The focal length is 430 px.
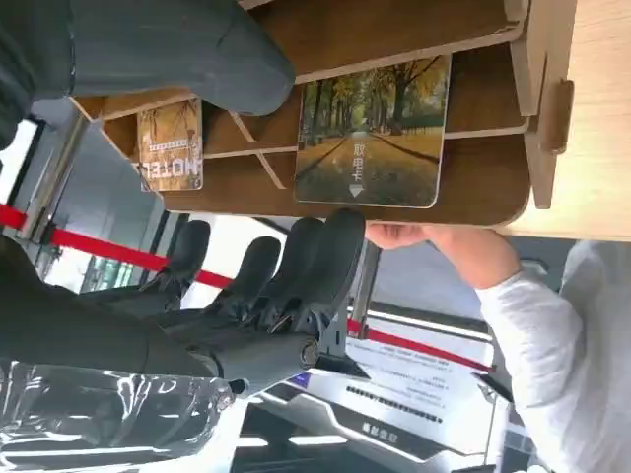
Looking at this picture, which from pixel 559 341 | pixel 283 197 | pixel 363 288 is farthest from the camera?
pixel 363 288

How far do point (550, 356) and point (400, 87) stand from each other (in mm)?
618

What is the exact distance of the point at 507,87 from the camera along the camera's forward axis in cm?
11.6

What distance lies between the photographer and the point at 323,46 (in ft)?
0.395

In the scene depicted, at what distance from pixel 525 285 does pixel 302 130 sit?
0.551 m

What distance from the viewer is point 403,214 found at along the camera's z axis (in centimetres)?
16.8

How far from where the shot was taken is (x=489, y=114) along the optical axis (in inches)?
4.57

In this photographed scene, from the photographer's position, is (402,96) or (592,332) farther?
(592,332)

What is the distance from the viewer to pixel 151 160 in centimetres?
19.4

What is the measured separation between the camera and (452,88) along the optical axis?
124 millimetres

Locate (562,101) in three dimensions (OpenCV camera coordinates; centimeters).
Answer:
(7.2, -4.0, 13.0)

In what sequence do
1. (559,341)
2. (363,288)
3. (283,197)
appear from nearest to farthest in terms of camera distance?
(283,197)
(559,341)
(363,288)

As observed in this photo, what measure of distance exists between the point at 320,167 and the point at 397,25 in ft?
0.154

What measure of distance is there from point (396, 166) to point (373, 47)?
0.107 feet

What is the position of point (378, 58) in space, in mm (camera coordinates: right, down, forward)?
(15, -45, 109)

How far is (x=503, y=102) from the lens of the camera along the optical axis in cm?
11.5

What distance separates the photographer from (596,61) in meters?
0.238

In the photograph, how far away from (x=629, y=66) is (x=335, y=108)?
0.195 m

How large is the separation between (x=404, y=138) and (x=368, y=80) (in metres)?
0.022

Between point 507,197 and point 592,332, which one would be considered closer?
point 507,197

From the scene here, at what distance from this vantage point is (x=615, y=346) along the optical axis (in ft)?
2.073

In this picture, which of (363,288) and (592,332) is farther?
(363,288)

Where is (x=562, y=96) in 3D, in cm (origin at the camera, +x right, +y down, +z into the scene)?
(7.2, -4.1, 13.0)
